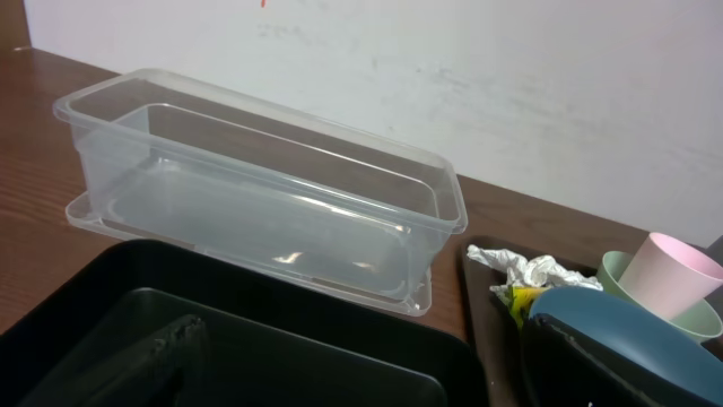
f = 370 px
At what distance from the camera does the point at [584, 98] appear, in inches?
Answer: Roughly 21.6in.
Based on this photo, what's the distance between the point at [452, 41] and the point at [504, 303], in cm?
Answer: 36.8cm
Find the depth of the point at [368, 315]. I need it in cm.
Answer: Estimated at 26.5cm.
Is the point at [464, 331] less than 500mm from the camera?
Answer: Yes
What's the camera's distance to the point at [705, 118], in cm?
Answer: Roughly 54.7cm.
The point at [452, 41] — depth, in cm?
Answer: It's about 52.4cm away.
